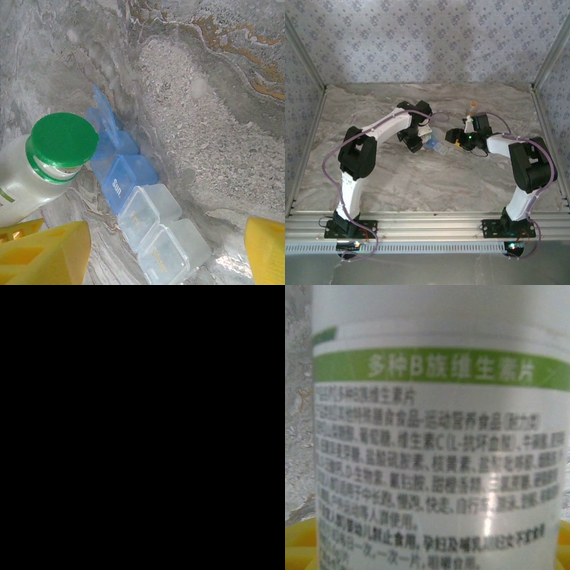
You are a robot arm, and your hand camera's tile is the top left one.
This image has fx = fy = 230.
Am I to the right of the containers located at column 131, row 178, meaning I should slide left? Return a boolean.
true
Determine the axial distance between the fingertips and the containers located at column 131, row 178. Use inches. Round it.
That'd be 2 in.
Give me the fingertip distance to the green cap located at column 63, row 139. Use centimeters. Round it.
The fingertips are 8 cm from the green cap located at column 63, row 139.
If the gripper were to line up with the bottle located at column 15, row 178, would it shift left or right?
From what I can see, left.
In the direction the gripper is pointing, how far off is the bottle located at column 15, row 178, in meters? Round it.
0.05 m.
